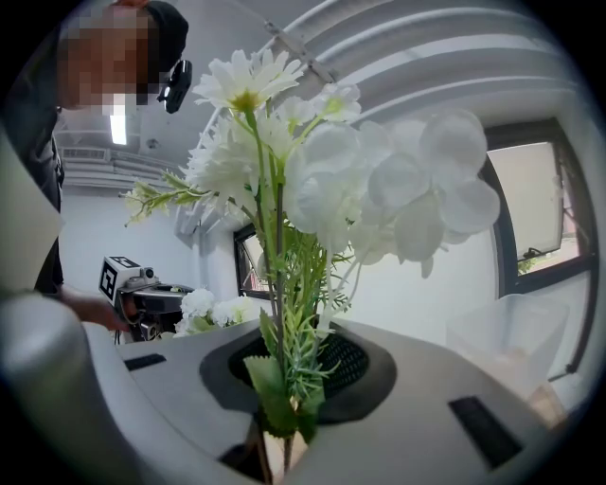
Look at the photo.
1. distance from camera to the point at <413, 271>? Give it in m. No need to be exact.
0.7 m.
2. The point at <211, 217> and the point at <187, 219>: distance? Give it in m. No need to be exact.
0.4 m.
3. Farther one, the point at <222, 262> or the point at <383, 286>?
The point at <222, 262>.
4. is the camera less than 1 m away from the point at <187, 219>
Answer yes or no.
No.
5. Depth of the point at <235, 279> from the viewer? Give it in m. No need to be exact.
1.8 m.
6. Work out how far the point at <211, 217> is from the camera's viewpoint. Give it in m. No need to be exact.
1.8 m.
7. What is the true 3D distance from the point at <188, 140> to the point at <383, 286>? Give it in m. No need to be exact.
2.5 m.
